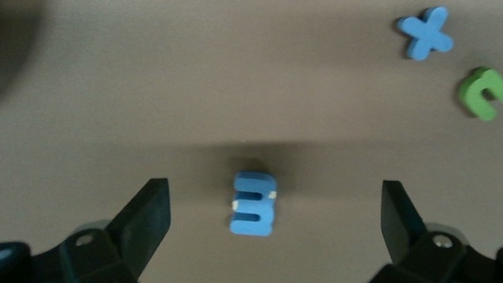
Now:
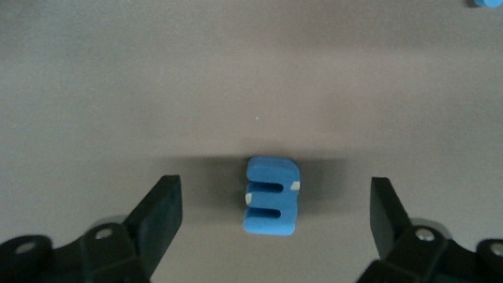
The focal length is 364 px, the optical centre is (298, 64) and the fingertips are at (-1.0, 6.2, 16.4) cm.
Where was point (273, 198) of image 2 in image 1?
[255, 205]
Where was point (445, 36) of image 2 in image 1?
[387, 78]
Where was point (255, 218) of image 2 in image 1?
[240, 221]
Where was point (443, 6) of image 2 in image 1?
[385, 57]
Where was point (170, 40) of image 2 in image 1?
[176, 58]
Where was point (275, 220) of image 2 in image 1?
[256, 223]
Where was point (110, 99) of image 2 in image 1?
[125, 107]
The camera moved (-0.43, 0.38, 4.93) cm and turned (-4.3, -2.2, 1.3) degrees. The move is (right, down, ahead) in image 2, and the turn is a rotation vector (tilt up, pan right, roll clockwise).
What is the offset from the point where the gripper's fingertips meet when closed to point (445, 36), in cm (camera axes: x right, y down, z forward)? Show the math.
Same point in image 1: (387, 78)
Lens distortion: small
Corrected for the turn = (387, 78) rotated by (4.3, 2.2, -1.3) degrees = (402, 48)
Parallax in x = 402 - 445 = -43 px
Pixels from centre = 402 - 298 = 104 px
Depth = (focal length * move right - pixels from centre * move ahead) / parallax = (364 * (-0.43) - 104 * 4.93) / (-43) = (-156.52 - 512.72) / (-43) = -669.24 / (-43) = 15.6 cm
Right of the camera = (x - centre x) * depth / focal length = (445 - 298) * 15.6 / 364 = 6.3 cm
Down from the camera = (y - centre y) * depth / focal length = (36 - 64) * 15.6 / 364 = -1.2 cm
From the fingertips = (right, down, depth) - fingertips = (6.3, -1.2, 15.6) - (-1.0, 6.2, 16.4) = (7.3, -7.4, -0.8) cm
Would the fingertips close on that exact spot? no
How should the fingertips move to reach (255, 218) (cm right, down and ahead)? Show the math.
Same point in image 1: (240, 221)
Lens distortion: small
Corrected for the turn = (240, 221) rotated by (4.3, 2.2, -1.3) degrees = (259, 190)
Parallax in y = 190 - 218 = -28 px
Pixels from centre = 190 - 64 = 126 px
Depth = (focal length * move down - pixels from centre * move ahead) / parallax = (364 * 0.38 - 126 * 4.93) / (-28) = (138.32 - 621.18) / (-28) = -482.86 / (-28) = 17.2 cm
Right of the camera = (x - centre x) * depth / focal length = (255 - 298) * 17.2 / 364 = -2.0 cm
Down from the camera = (y - centre y) * depth / focal length = (218 - 64) * 17.2 / 364 = 7.3 cm
From the fingertips = (right, down, depth) - fingertips = (-2.0, 7.3, 17.2) - (-1.0, 6.2, 16.4) = (-1.0, 1.1, 0.8) cm
Would the fingertips close on that exact spot? maybe
